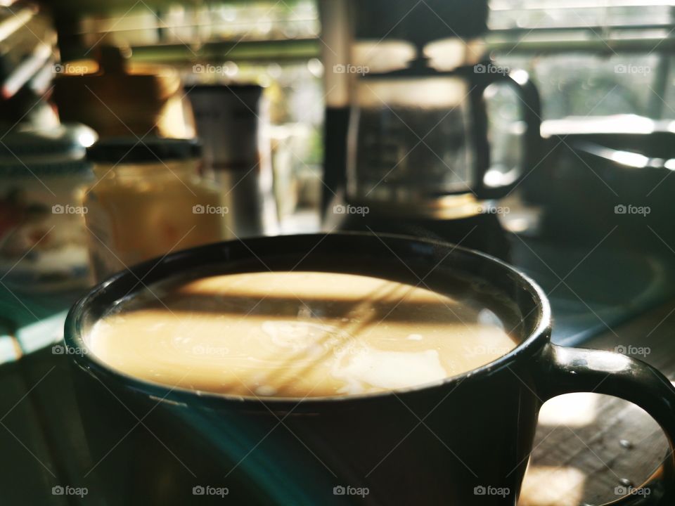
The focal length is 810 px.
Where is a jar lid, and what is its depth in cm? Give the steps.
Location: (143, 150)
Opposite edges: (86, 151), (200, 148)
Size in the image = sqrt((200 - 86)**2 + (151 - 148)**2) = 114 px
True size ~ 7.7 cm
Distance from the camera = focal length * true size / size in the image = 810 * 7.7 / 114 = 54.7 cm
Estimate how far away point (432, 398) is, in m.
0.311
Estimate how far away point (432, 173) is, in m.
0.645
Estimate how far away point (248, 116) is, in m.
0.672
